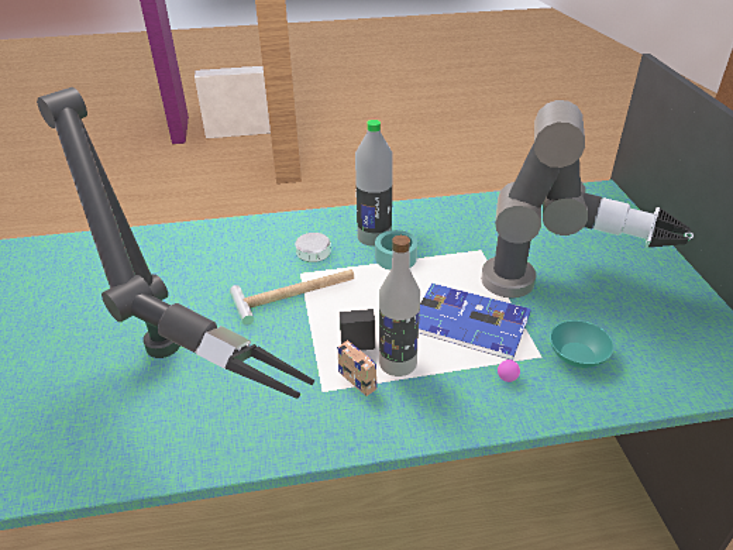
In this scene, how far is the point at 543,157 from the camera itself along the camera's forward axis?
1220 millimetres

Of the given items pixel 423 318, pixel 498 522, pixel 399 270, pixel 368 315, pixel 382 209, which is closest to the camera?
pixel 399 270

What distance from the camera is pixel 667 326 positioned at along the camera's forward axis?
1356 mm

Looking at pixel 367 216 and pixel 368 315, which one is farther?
pixel 367 216

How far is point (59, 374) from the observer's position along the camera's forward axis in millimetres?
1273

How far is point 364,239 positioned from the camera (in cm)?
159.6

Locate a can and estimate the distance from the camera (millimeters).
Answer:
(313,247), 1539 millimeters

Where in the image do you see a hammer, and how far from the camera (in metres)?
[284,292], 1.428 metres

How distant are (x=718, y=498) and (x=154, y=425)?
4.278 ft

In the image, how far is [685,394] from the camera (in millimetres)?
1208

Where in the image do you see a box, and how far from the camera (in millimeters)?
(358, 329), 1274 millimeters

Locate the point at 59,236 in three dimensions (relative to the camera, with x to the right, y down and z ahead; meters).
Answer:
(-0.786, -0.099, 1.653)

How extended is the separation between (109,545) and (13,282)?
76.5cm

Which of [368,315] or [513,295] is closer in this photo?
[368,315]

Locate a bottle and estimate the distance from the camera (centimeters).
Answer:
(399, 313), 115.2 centimeters

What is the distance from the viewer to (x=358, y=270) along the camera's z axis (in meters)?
1.52

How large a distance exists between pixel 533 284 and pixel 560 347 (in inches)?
7.46

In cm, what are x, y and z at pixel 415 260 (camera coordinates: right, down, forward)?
(11.7, -3.5, 153.2)

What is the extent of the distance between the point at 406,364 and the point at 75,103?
0.74 metres

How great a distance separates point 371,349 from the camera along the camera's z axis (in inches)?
51.65

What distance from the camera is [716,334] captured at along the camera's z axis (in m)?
1.33
